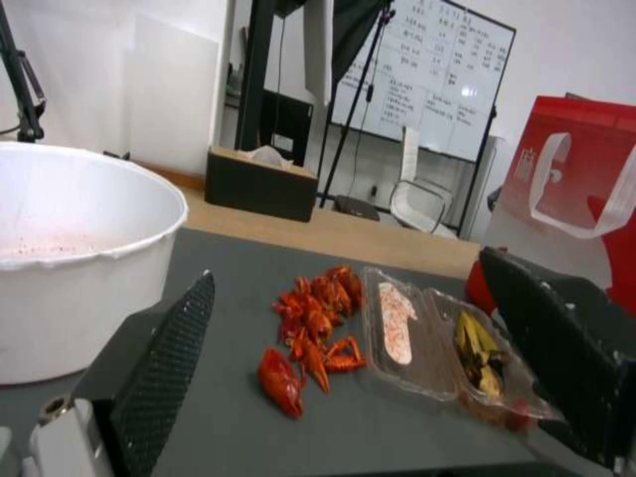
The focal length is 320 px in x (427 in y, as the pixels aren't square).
The actual distance between the pale speckled sticker at (396,323) and the spot at pixel (235,237) is close to 29.3 cm.
Straight-line distance, the spot at pixel (97,247) to the spot at pixel (204,231): 17.0 cm.
Between the spot at pixel (235,237) and the pale speckled sticker at (396,323), the one closer to the camera is the pale speckled sticker at (396,323).
The estimated depth of the spot at pixel (295,294) from the camera is 43.8 cm.
Comparing the spot at pixel (97,247) with the spot at pixel (204,231), the nearer to the camera is the spot at pixel (97,247).
Looking through the camera, the spot at pixel (494,34) is about 262.4 cm away.
The 3D distance between the spot at pixel (295,294) and the spot at pixel (426,202) comes to 295.8 cm.
The picture puts the spot at pixel (426,202) at a depth of 316.3 cm.
